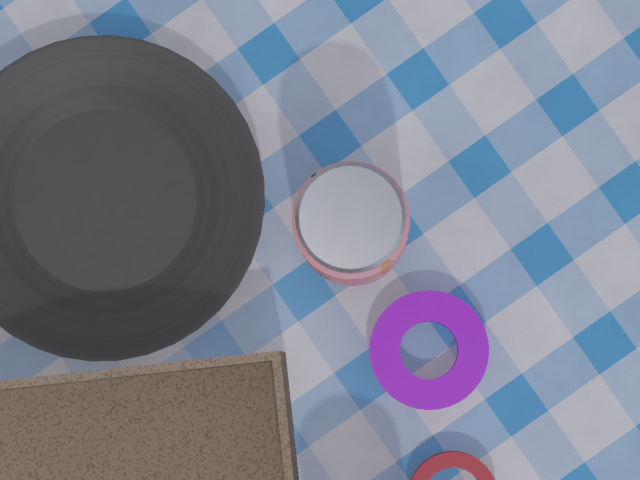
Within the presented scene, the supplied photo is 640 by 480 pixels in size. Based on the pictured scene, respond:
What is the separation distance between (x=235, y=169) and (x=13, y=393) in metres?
0.176

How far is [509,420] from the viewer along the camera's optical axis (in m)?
1.282

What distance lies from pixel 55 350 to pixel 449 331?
0.218m

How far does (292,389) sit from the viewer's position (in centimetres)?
128.6

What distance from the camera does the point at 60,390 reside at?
1.286 metres

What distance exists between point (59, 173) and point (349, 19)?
184mm

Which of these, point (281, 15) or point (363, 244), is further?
point (281, 15)

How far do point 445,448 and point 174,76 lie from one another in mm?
255

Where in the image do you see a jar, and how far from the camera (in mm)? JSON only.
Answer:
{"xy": [351, 222], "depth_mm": 1178}

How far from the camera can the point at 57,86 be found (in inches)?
50.68

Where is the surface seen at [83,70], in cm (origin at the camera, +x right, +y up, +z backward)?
(-13.1, 9.4, -128.5)

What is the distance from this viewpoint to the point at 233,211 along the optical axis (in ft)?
4.194

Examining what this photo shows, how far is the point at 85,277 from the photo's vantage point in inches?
50.72

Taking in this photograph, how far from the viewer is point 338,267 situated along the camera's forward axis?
1177mm

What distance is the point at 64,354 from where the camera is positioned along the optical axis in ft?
4.161

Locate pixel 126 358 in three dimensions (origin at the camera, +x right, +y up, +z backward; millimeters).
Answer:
(-106, -65, -1267)

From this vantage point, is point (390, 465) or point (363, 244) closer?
point (363, 244)
